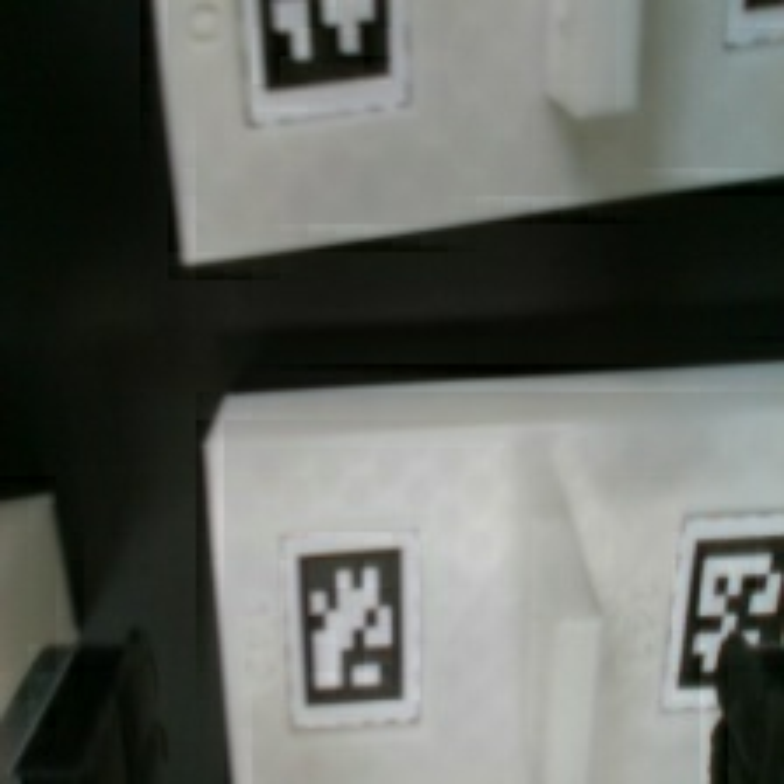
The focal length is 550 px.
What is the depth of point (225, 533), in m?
0.101
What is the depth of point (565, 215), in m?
0.102
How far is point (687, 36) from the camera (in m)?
0.084
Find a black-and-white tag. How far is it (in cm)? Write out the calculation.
Location: (351, 600)
Edges: (288, 630), (418, 630)
Size in pixels = 418 - 288 = 130 px
Physical size ≈ 2.5 cm
Depth = focal length * physical size / size in pixels = 550 * 2.5 / 130 = 10.6 cm
